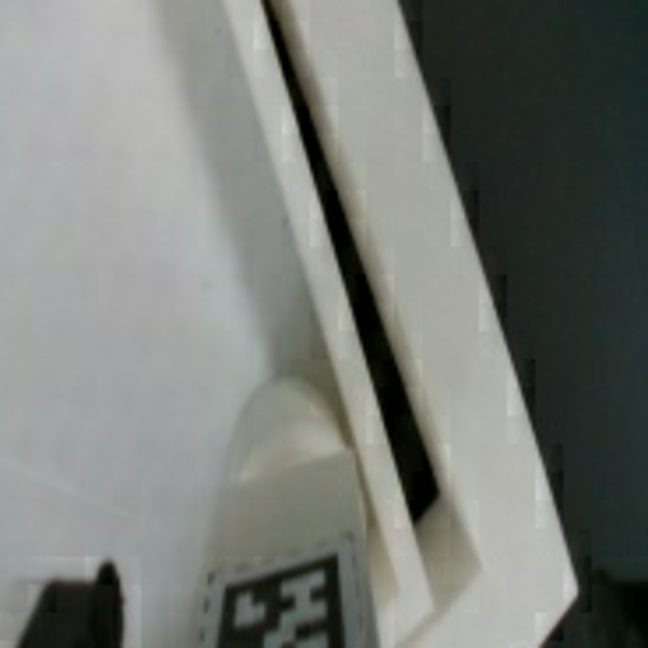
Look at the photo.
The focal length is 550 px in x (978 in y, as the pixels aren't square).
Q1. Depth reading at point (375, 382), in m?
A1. 0.153

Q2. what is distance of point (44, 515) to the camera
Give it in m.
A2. 0.146

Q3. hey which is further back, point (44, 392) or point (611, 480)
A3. point (611, 480)

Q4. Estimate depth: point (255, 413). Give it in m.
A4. 0.146

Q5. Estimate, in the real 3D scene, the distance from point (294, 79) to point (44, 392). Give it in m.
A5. 0.079

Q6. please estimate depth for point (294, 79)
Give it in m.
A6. 0.137

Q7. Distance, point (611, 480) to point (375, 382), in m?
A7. 0.082

